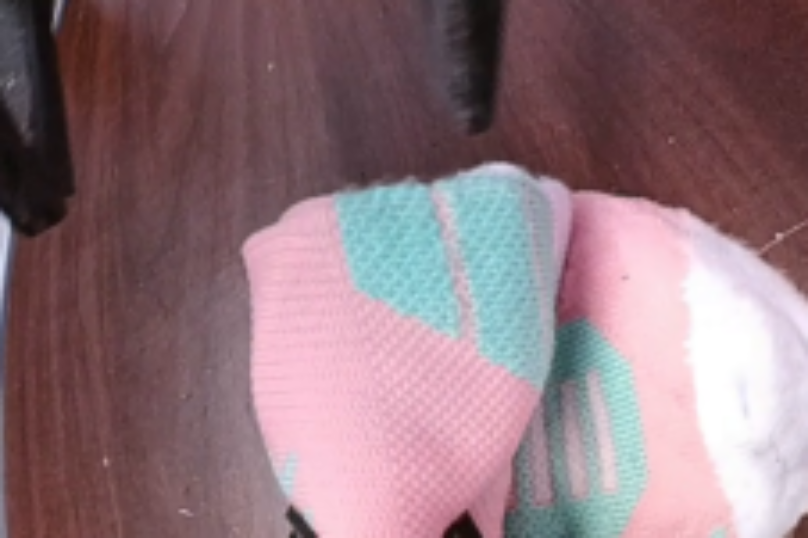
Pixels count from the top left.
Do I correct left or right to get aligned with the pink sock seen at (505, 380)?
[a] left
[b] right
[b] right
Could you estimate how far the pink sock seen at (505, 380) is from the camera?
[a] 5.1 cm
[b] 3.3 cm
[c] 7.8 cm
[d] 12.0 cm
[c] 7.8 cm
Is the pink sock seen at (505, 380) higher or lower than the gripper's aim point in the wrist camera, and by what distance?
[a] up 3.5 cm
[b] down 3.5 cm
[a] up 3.5 cm
